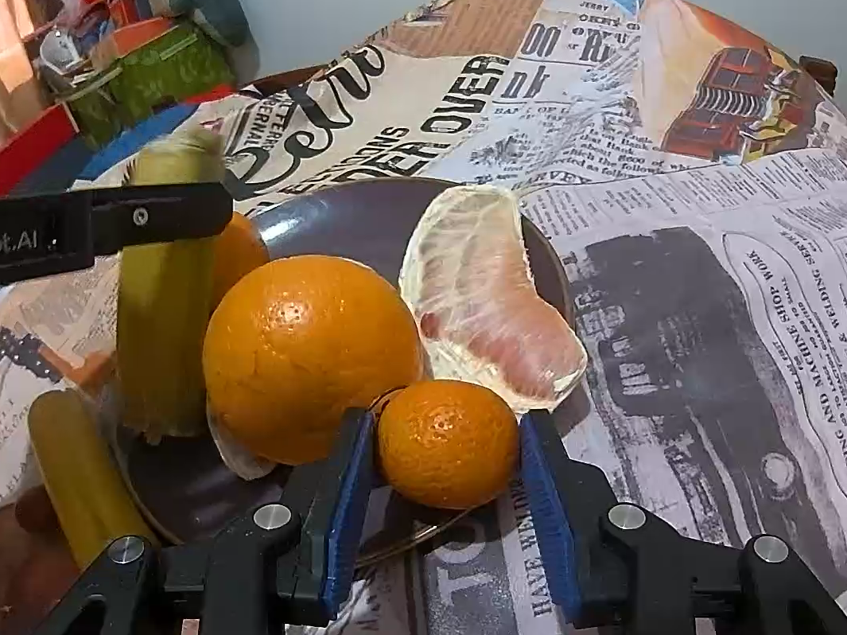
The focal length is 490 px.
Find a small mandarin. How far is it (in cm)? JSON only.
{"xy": [448, 443], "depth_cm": 10.8}
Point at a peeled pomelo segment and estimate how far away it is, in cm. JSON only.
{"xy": [495, 304], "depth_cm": 16.1}
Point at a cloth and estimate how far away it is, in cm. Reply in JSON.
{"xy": [773, 296], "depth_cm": 16.7}
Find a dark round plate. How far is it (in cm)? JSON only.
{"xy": [328, 224], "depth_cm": 23.8}
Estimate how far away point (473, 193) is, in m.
0.205
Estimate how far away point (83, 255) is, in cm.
8.6
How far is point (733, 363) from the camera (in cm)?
15.3
